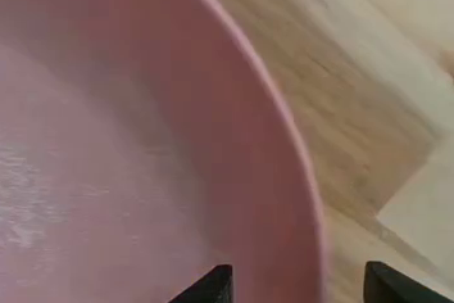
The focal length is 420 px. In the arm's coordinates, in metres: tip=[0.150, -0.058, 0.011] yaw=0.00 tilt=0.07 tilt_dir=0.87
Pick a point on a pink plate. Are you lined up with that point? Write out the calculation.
Pink plate: pixel (75, 159)
Where the gripper would land: (286, 231)
Offset right in the image ≈ -0.068 m
Offset up in the image ≈ 0.027 m
Image right, in the arm's axes = (cos(yaw), sin(yaw)) = (cos(0.00), sin(0.00)) = (1.000, 0.000)
Image up, in the arm's axes = (-sin(yaw), cos(yaw)) = (0.000, 1.000)
Move = offset right × image right + offset up × image up = -0.068 × (1.000, 0.000) + 0.027 × (0.000, 1.000) = (-0.068, 0.027) m
New position = tip + move = (0.150, -0.058) + (-0.068, 0.027) = (0.082, -0.031) m
Distance to move = √((-0.068)² + 0.027²) = 0.073 m
Lined up (within 0.02 m)? 0.073 ≥ 0.02, so no
